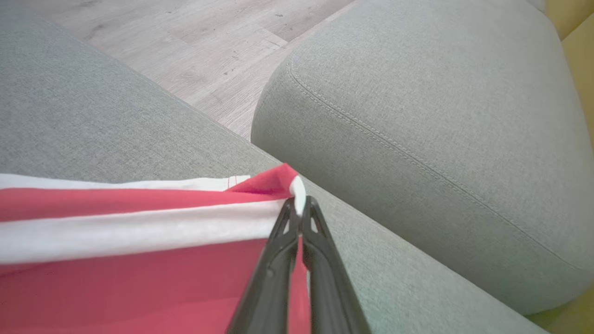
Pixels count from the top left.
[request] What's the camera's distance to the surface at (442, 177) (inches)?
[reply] 11.3 in.
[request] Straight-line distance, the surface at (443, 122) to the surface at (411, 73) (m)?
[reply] 0.088 m.
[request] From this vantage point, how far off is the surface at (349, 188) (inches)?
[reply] 13.2 in.
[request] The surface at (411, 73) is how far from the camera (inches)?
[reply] 12.9 in.
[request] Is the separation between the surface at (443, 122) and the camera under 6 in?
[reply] No.
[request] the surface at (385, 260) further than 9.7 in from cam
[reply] No.
